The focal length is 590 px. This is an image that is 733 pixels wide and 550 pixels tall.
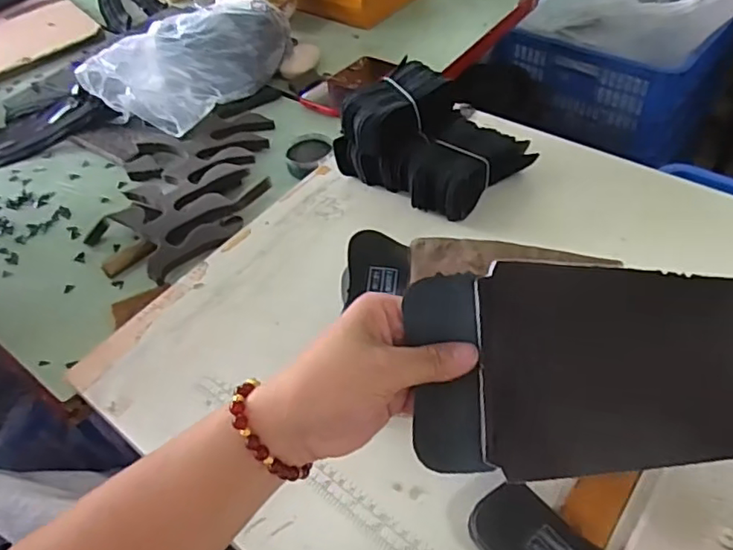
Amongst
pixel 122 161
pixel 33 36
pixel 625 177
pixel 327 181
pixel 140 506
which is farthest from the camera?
pixel 33 36

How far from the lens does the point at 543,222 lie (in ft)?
1.944

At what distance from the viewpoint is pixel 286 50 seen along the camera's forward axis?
3.114ft

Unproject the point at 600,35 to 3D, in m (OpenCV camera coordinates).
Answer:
(0.485, -0.496, 1.195)

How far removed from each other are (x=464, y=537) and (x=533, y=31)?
1.083 m

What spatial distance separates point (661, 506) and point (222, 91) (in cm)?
74.1

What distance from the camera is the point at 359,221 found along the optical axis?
2.087 ft

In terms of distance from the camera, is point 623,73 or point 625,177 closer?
point 625,177

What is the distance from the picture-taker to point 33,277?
712 mm

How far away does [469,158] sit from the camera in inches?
23.71

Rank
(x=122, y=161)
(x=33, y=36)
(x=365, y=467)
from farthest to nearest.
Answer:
1. (x=33, y=36)
2. (x=122, y=161)
3. (x=365, y=467)

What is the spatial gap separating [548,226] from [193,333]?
36.4cm

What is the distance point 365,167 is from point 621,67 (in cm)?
81.3

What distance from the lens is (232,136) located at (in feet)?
2.774

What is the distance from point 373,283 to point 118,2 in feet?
3.636

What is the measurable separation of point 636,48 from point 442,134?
832 millimetres

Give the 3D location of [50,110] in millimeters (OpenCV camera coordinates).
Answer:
(-490, -255, 896)

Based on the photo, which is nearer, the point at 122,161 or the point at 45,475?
the point at 45,475

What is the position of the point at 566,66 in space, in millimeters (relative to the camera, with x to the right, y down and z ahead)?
(433, -451, 1251)

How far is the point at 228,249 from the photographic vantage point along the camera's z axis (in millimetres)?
623

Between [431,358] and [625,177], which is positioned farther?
[625,177]

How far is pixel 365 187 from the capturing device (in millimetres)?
671

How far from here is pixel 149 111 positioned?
2.627 ft
